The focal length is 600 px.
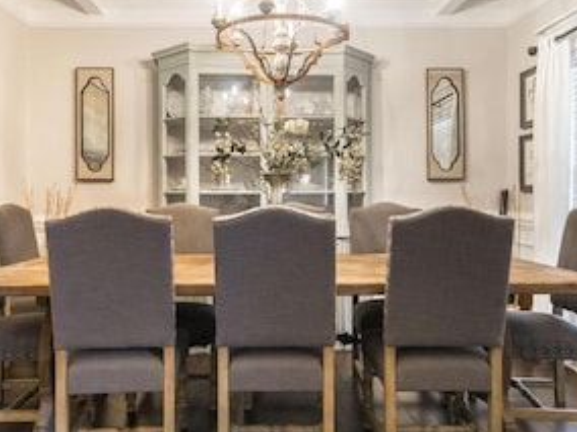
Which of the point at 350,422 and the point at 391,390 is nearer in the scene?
the point at 391,390

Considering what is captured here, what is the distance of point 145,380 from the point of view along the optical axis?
2278mm

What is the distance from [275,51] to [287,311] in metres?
1.22

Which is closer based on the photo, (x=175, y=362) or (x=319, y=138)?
(x=175, y=362)

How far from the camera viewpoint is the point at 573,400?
3.24 m

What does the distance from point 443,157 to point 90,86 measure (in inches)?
110

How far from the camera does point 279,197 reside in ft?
10.4

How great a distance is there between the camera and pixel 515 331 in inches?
103

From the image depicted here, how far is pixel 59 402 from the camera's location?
2.26 m

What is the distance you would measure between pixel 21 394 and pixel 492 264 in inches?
98.1

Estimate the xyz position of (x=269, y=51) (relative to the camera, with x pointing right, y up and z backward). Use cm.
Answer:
(-9, 79, -287)

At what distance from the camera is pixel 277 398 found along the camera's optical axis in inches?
126

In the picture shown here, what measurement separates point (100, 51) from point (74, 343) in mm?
3006

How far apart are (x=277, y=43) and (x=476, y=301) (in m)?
1.42

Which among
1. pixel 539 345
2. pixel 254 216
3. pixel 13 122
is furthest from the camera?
pixel 13 122

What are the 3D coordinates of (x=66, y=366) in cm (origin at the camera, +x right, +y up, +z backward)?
(-84, -56, -227)

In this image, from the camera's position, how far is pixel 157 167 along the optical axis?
454 cm

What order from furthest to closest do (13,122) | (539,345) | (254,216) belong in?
(13,122) > (539,345) > (254,216)

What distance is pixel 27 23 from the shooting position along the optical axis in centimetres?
448

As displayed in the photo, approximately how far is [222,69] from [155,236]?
2476mm

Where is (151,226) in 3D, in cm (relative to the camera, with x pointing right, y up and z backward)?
(-50, -3, -217)

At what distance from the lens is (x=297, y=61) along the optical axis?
177 inches

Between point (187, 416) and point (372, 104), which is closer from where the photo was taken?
point (187, 416)
